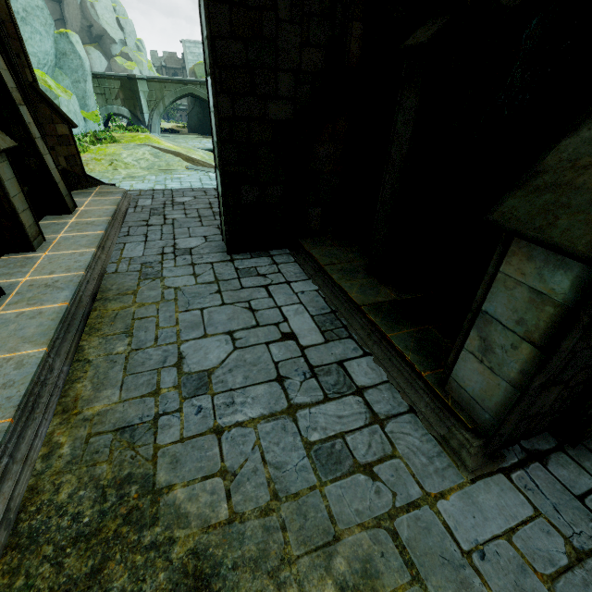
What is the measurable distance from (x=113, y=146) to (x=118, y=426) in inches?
752

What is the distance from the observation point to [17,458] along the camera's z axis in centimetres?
297

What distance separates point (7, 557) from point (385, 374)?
164 inches

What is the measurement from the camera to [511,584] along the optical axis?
7.82 feet

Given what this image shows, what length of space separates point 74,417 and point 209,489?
1.90m

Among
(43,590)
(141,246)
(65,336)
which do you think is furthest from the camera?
(141,246)

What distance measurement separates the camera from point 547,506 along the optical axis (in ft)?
9.41

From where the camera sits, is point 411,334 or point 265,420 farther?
point 411,334

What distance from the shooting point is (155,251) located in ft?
24.1

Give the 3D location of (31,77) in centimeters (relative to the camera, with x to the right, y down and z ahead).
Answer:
(-784, -650, 879)

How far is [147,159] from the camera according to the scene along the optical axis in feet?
53.6

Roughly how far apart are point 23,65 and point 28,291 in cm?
814

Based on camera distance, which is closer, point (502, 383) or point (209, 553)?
point (209, 553)

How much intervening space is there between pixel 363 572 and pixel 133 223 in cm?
955

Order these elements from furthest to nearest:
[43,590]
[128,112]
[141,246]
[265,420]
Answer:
[128,112]
[141,246]
[265,420]
[43,590]

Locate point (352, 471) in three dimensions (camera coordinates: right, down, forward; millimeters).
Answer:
(591, 1822, 3076)

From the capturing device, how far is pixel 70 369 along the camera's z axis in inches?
160

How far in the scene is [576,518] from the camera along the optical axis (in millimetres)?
2795

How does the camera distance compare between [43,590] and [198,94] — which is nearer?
[43,590]

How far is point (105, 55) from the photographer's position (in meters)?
49.3

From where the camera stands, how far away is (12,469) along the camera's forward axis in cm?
288

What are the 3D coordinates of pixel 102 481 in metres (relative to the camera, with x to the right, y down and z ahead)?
(-1.90, 1.82, 2.91)

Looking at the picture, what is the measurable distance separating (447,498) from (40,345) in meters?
5.25
